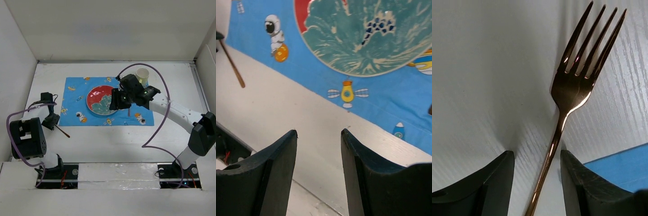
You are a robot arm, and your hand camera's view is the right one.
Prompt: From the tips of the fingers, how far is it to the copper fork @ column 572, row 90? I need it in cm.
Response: 5.2

